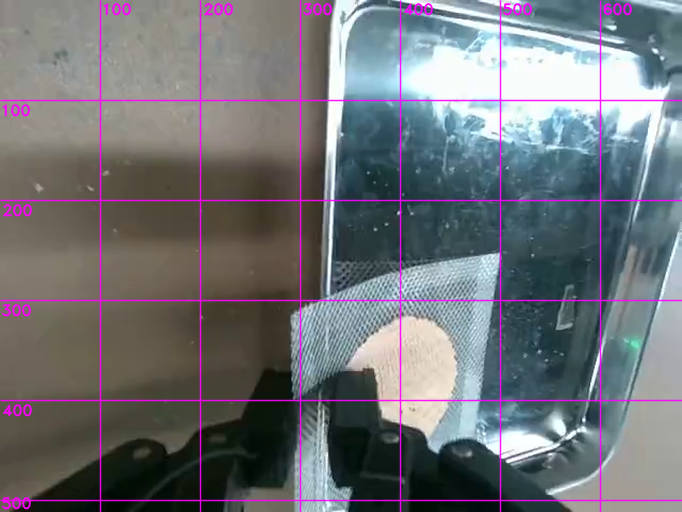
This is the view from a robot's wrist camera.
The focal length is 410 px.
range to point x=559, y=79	0.191 m
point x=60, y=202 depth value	0.133 m
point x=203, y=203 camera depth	0.149 m
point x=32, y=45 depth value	0.120 m
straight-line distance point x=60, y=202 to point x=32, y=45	0.046 m
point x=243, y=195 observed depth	0.154 m
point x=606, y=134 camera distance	0.211 m
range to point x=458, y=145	0.181 m
